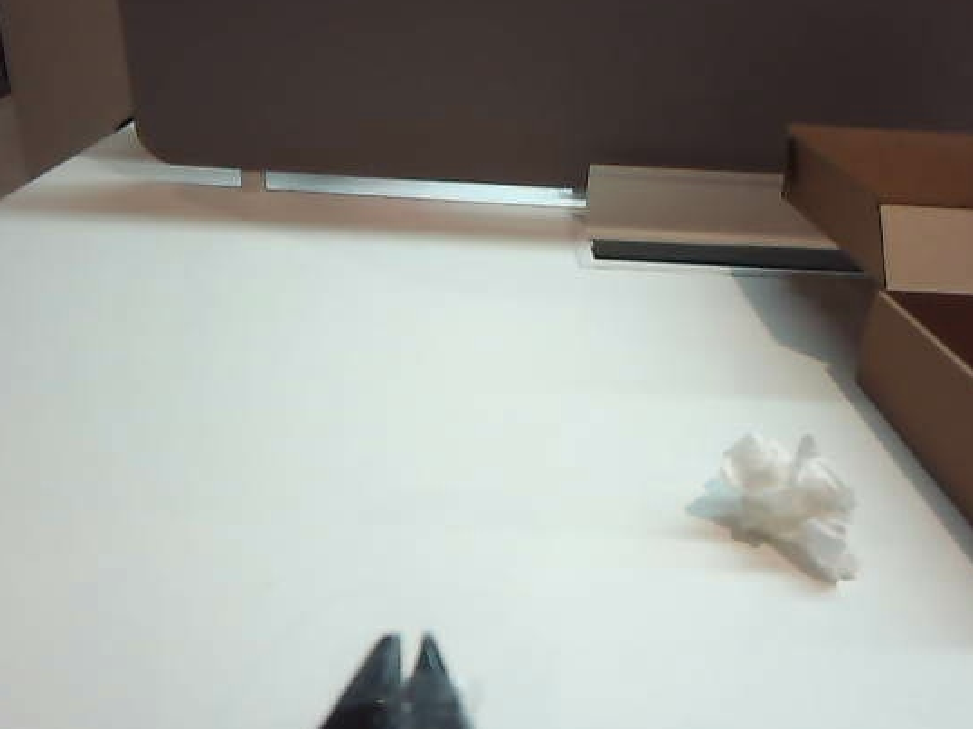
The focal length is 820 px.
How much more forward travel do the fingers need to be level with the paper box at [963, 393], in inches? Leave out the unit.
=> 10.8
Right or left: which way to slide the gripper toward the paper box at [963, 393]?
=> right
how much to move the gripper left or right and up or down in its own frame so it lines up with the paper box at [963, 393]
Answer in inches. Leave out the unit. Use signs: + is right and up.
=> [9.3, -5.4]
